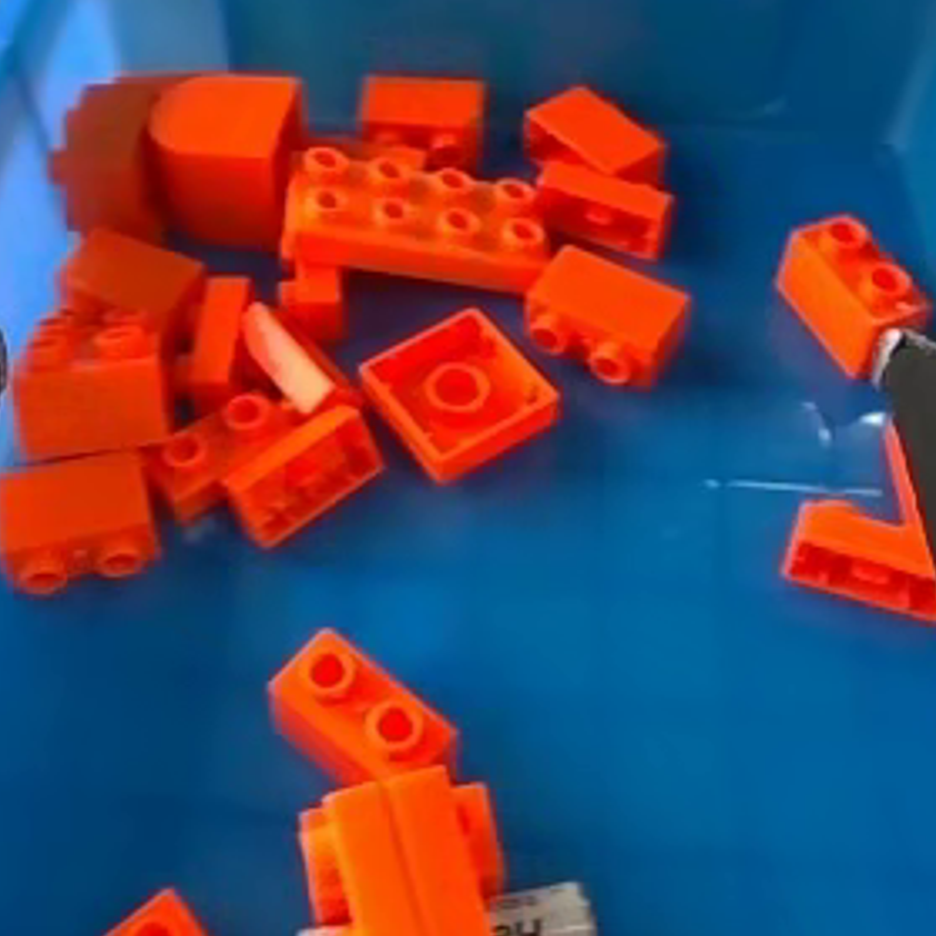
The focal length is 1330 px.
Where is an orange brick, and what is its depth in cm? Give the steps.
Position in the image: (360, 213)
Edge pixels: (291, 203), (544, 238)
Size in pixels = sqrt((544 - 291)^2 + (238 - 203)^2) = 255 px
Actual size ≈ 5.7 cm
Depth = focal length * actual size / size in pixels = 1330 * 5.7 / 255 = 29.7 cm
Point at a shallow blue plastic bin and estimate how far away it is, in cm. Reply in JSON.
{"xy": [733, 749], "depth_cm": 23.2}
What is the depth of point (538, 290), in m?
0.284
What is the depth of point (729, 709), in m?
0.236
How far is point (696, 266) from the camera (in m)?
0.307
